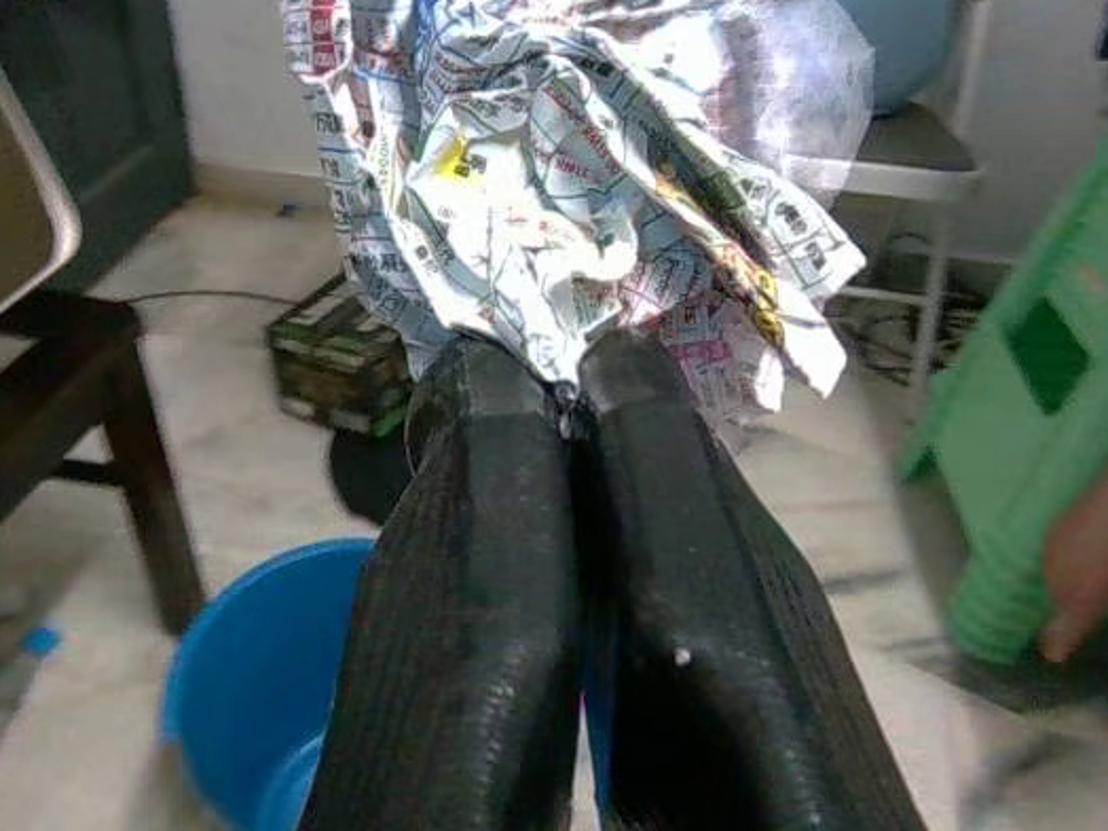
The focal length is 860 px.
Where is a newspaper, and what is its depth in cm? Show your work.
Position in the image: (574, 58)
Edge pixels: (306, 98), (866, 128)
Size in pixels = sqrt((866 - 306)^2 + (128 - 98)^2) = 561 px
Real size ≈ 7.3 cm
Depth = focal length * real size / size in pixels = 860 * 7.3 / 561 = 11.2 cm
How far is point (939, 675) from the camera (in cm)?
91.4
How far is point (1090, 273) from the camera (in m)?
0.880
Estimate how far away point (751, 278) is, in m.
0.097
